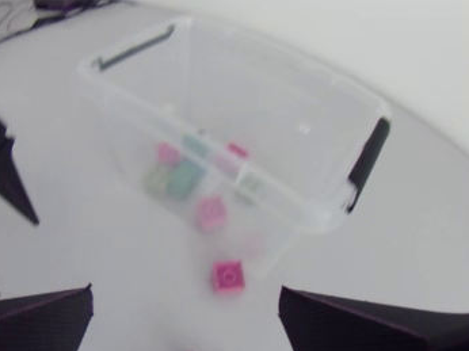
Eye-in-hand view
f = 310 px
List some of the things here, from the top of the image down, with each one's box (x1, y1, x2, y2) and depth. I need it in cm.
- clear plastic bin: [79, 16, 390, 275]; 41.1 cm
- teal toy block: [182, 134, 210, 160]; 22.1 cm
- pink toy block: [157, 144, 182, 167]; 27.9 cm
- teal toy block: [165, 159, 205, 201]; 28.1 cm
- green toy block: [144, 164, 171, 197]; 35.3 cm
- pink toy block: [197, 197, 226, 230]; 30.5 cm
- pink toy block: [213, 262, 245, 294]; 33.0 cm

